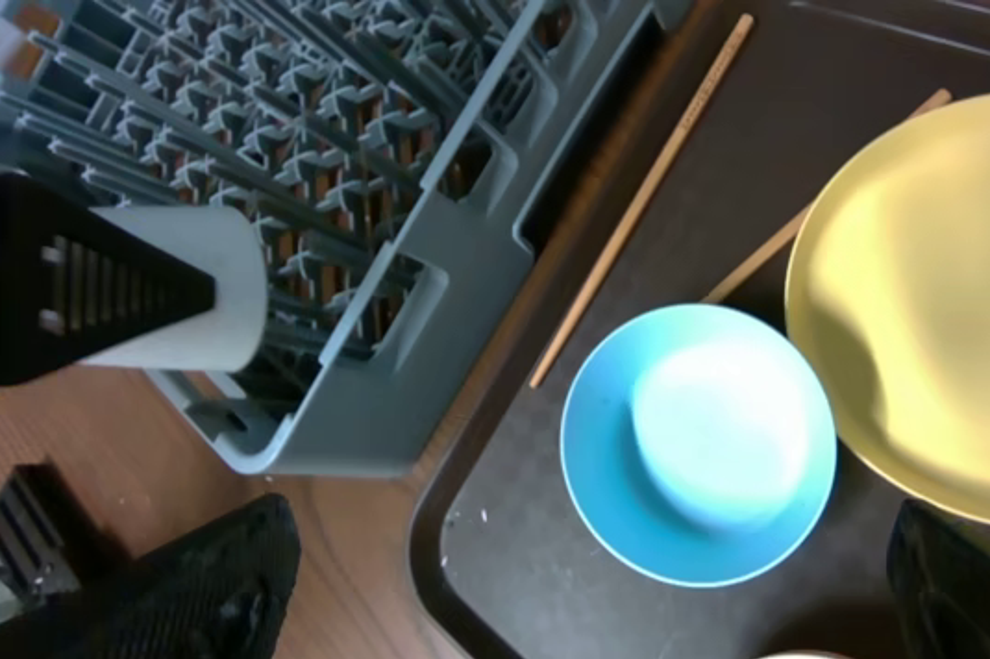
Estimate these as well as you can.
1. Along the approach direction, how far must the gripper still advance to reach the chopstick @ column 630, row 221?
About 258 mm.
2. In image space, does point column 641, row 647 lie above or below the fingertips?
Below.
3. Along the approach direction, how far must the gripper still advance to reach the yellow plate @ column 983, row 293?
About 178 mm.
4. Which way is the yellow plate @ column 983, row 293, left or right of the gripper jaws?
Right.
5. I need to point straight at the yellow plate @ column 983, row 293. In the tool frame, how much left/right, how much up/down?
Right 176 mm, then down 24 mm.
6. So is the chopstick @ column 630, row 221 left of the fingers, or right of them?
Right.
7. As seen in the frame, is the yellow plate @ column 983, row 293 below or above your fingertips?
Above.
